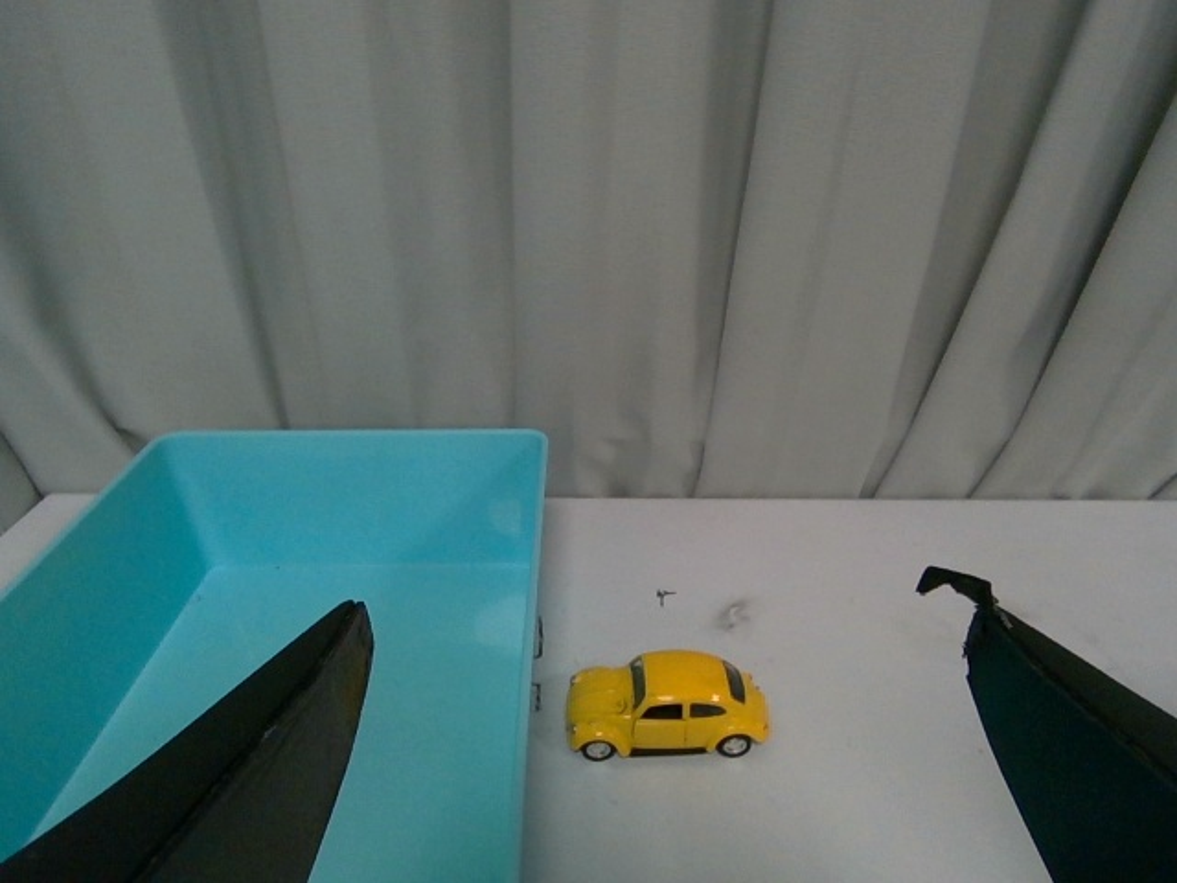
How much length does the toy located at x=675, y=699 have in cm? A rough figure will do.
About 10 cm, I think.
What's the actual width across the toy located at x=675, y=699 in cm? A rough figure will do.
Approximately 5 cm.
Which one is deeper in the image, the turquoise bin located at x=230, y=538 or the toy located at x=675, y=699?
The turquoise bin is deeper.
